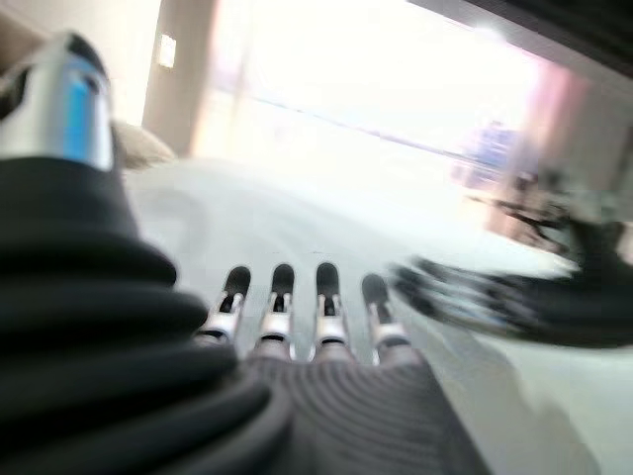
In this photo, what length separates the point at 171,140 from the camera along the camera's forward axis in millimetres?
2966

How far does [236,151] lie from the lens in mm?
3037
